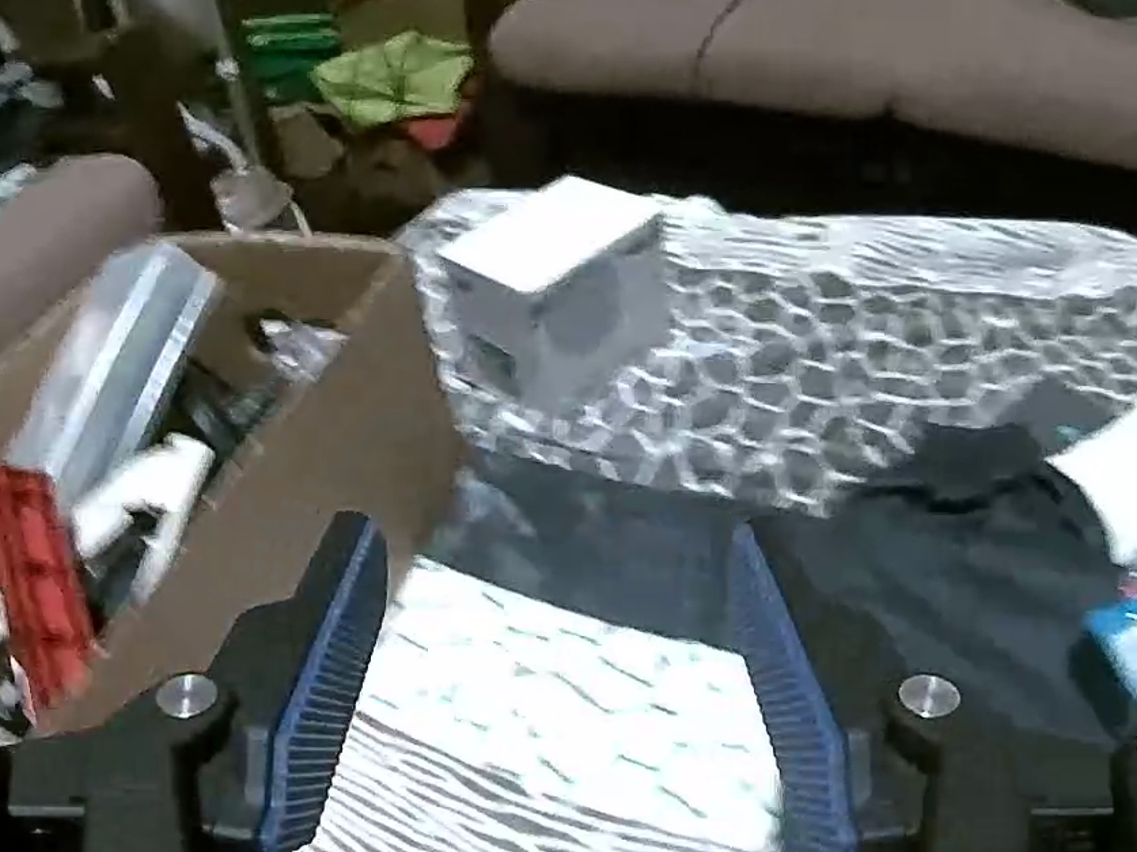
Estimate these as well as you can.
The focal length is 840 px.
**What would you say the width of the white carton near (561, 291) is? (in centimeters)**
13.5cm.

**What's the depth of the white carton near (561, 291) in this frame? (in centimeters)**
46.5cm.

